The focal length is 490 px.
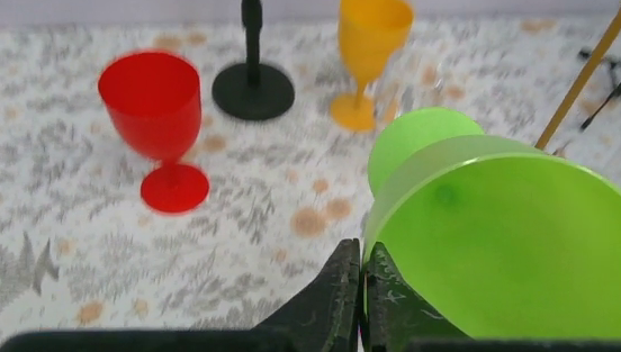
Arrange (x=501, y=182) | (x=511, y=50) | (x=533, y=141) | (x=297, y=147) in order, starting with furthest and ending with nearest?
(x=511, y=50) > (x=533, y=141) > (x=297, y=147) > (x=501, y=182)

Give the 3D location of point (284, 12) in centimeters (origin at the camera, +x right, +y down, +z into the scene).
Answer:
(-3.9, -25.5, 77.1)

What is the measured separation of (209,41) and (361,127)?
0.873ft

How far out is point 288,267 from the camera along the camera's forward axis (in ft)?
1.725

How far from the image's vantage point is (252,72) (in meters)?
0.641

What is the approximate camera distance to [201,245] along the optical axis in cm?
53.5

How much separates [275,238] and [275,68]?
10.37 inches

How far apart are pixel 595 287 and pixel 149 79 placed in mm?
428

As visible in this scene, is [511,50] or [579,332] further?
[511,50]

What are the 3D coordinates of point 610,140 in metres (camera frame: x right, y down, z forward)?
(0.453, -0.055, 0.680)

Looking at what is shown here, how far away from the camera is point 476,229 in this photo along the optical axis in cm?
17.7

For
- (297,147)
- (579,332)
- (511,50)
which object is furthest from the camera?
(511,50)

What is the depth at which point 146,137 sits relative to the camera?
0.448 metres

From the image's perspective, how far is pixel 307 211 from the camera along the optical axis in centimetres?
56.9

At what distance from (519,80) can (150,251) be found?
1.945 feet

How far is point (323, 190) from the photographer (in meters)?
0.589

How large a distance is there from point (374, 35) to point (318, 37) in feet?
0.835

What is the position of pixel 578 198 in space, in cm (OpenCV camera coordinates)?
(8.0, 0.7, 13.5)

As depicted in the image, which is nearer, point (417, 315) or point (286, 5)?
point (417, 315)

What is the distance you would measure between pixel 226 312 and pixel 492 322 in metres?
0.369

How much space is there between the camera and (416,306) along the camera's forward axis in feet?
0.294

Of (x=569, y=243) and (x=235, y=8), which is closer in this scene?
(x=569, y=243)

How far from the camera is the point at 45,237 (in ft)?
1.741
